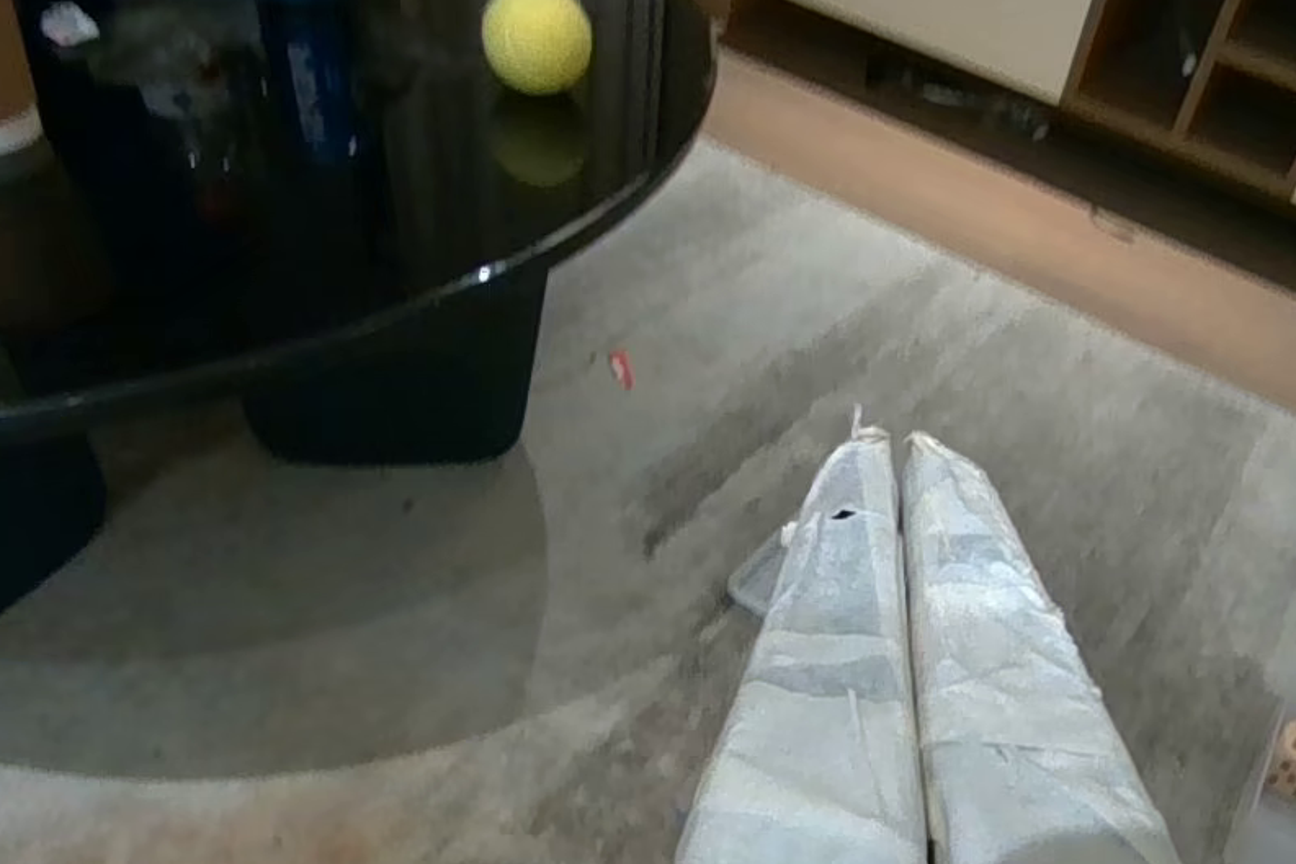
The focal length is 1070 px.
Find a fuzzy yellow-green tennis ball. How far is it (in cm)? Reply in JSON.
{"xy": [535, 20], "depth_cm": 66.0}
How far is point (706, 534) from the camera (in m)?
1.037
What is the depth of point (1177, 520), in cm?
114.1
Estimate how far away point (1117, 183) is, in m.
1.689
